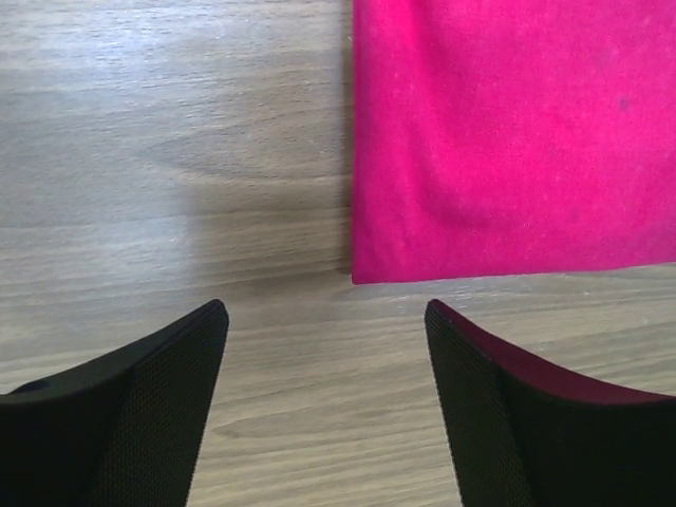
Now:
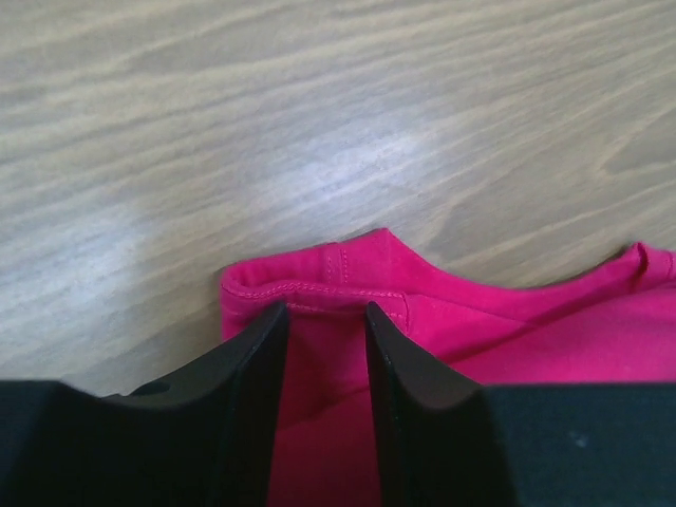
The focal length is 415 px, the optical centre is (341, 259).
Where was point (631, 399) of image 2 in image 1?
on the gripper
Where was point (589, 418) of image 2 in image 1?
on the gripper
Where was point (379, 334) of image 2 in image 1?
on the gripper
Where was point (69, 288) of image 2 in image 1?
out of view
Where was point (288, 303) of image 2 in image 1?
moved
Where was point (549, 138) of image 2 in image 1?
out of view
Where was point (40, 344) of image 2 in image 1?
out of view
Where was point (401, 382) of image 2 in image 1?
on the gripper
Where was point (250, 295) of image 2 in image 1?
moved
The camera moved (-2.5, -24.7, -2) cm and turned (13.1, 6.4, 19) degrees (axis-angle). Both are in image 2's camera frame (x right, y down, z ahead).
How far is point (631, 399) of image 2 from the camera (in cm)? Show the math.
Match in image 1: it moves with the camera, so can't triangulate
Depth ~ 3.3 cm
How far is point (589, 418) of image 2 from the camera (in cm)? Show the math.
Match in image 1: it moves with the camera, so can't triangulate
Depth ~ 3.2 cm
